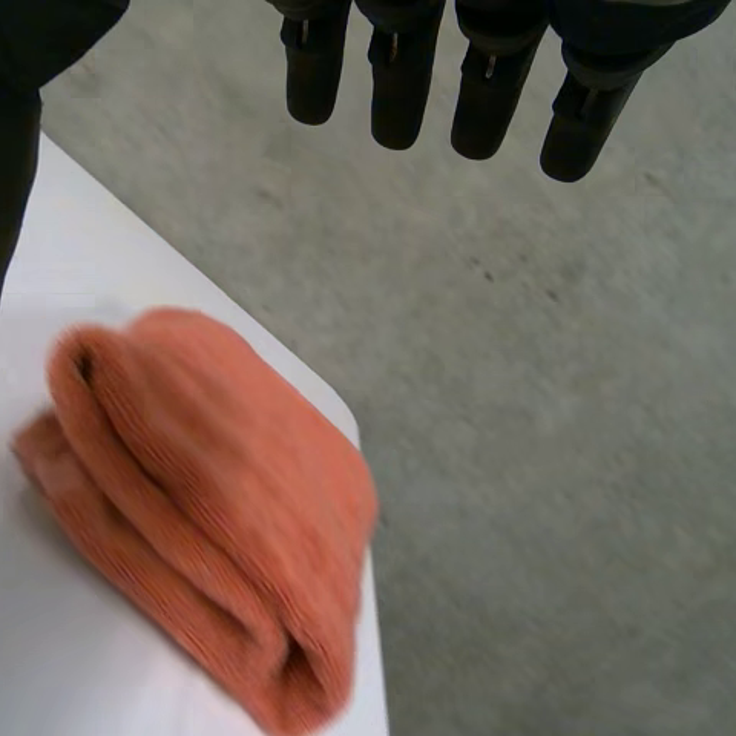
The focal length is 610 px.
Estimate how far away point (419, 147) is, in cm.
59.9
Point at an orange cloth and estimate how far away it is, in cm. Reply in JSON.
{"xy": [213, 523], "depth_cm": 24.1}
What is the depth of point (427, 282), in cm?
65.2
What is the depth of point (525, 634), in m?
0.83
